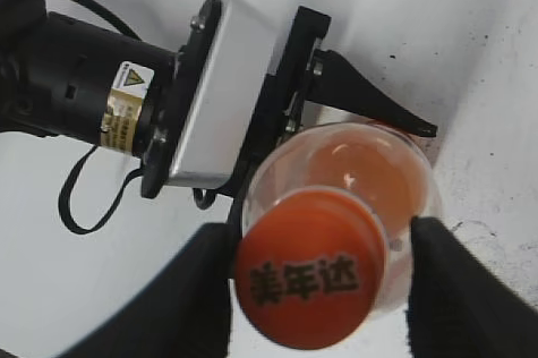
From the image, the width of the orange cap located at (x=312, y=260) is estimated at 3.3 cm.
